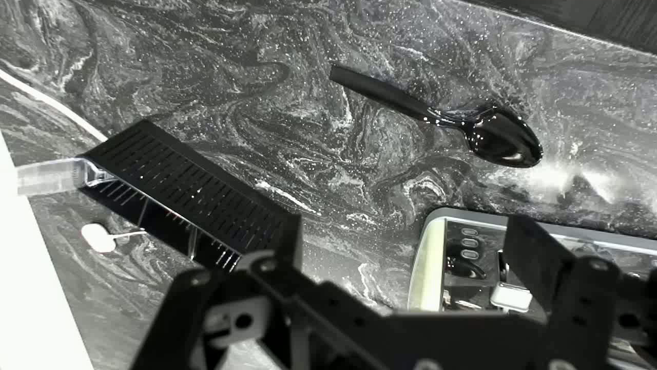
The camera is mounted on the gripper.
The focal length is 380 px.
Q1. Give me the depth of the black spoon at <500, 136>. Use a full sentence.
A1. The camera sees the black spoon at <500, 136> at a depth of 37.5 cm.

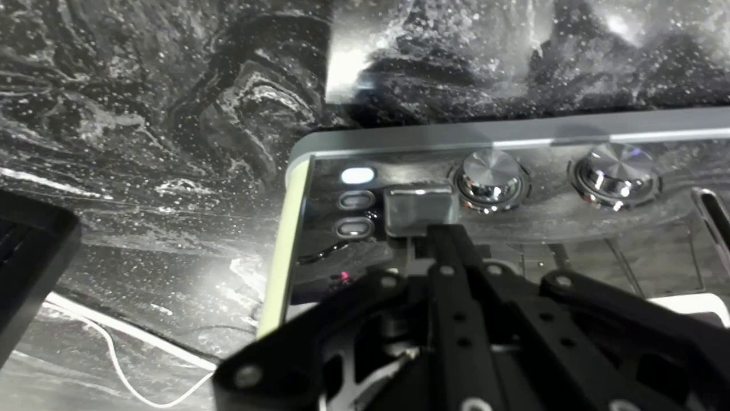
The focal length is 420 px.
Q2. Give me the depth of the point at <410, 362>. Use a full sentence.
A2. The camera sees the point at <410, 362> at a depth of 9.4 cm.

